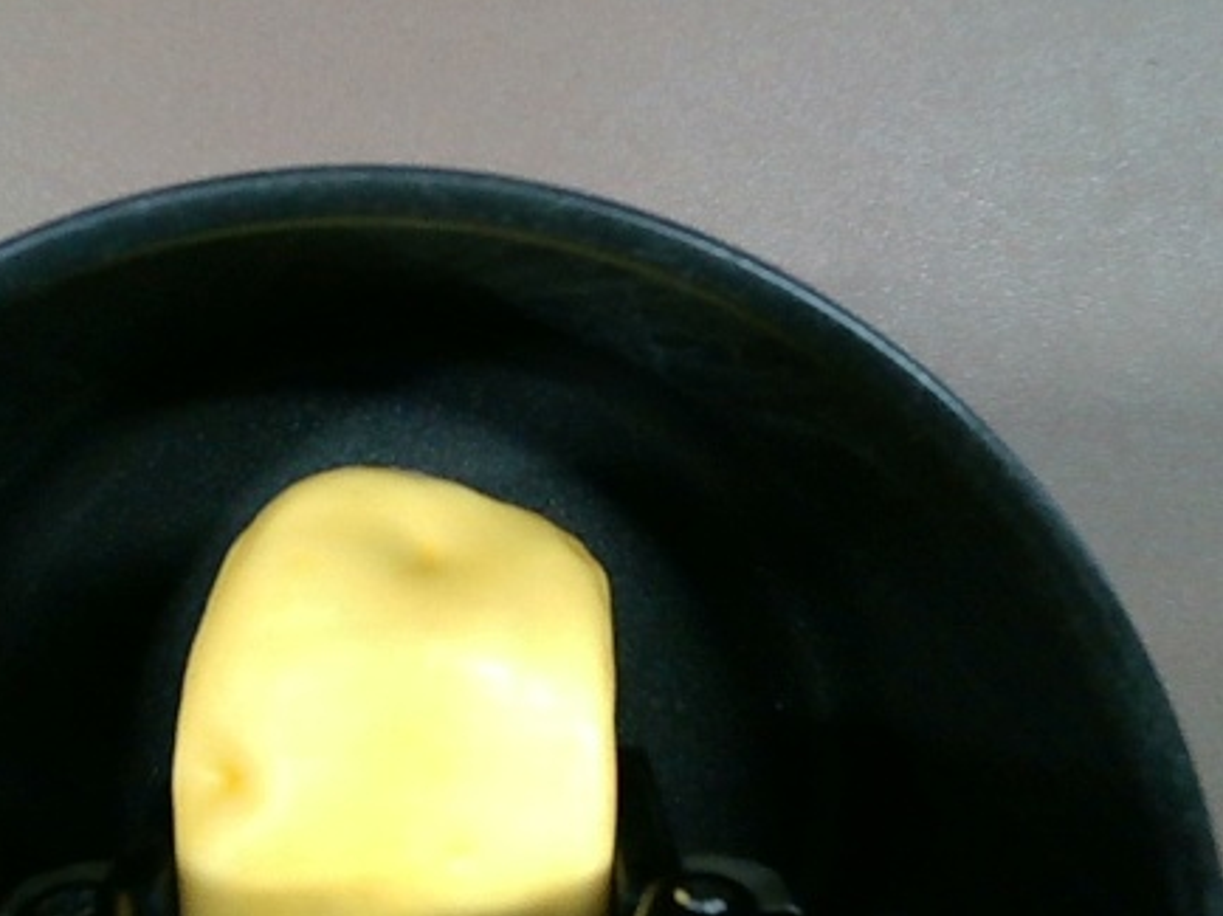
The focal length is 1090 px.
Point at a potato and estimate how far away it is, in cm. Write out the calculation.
Pixel: (398, 768)
Opposite edges: (173, 770), (615, 770)
Size in pixels = 615 - 173 = 442 px
Physical size ≈ 5.0 cm
Distance from the camera = focal length · physical size / size in pixels = 1090 · 5.0 / 442 = 12.3 cm
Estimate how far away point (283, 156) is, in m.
0.192
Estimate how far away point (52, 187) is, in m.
0.191
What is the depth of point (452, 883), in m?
0.118
